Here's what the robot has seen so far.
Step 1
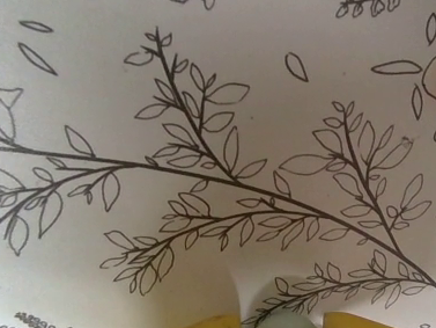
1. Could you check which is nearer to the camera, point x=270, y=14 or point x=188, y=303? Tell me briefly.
point x=270, y=14
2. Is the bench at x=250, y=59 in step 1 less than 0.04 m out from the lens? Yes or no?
No
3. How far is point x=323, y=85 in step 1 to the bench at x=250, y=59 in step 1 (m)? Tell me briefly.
Approximately 0.013 m.
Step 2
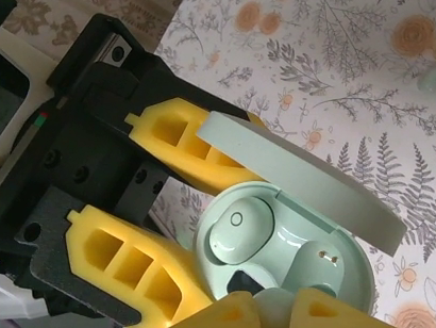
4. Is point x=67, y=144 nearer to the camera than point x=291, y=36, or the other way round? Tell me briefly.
point x=67, y=144
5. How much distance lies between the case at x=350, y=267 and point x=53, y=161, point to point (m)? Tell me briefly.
Somewhere around 0.103 m.
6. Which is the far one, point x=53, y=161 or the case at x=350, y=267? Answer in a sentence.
The more distant is point x=53, y=161.
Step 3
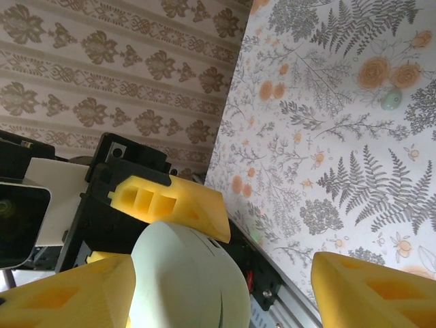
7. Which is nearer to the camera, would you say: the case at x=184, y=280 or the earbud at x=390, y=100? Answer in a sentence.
It looks like the case is nearer.
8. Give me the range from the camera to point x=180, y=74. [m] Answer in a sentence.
It's roughly 0.661 m from the lens.
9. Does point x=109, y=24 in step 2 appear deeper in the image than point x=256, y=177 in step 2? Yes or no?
Yes
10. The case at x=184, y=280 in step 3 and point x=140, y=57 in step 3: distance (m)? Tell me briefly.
About 0.614 m, straight-line.
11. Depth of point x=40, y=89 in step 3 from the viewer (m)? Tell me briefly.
Looks like 0.548 m.
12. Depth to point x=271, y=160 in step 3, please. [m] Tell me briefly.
Somewhere near 0.489 m.
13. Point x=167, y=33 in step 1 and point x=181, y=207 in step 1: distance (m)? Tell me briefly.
Just about 0.030 m.
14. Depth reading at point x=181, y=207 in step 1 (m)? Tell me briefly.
Somewhere near 0.080 m.
